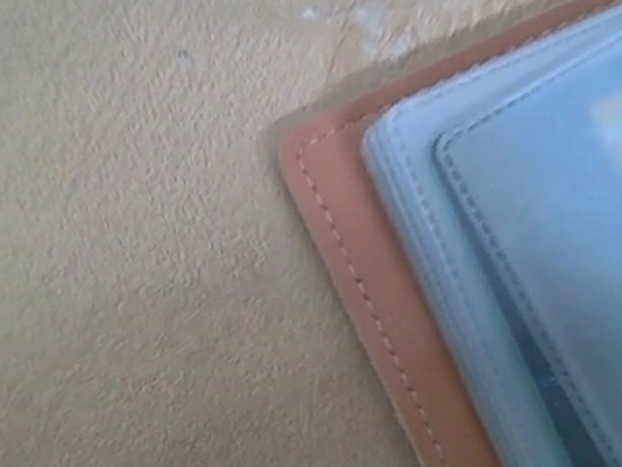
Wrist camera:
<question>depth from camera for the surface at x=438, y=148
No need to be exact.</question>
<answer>11 cm</answer>
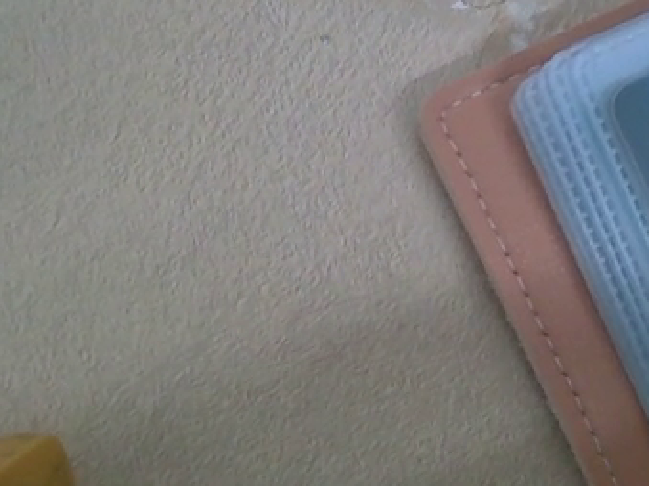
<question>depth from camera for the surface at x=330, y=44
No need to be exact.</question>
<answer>11 cm</answer>
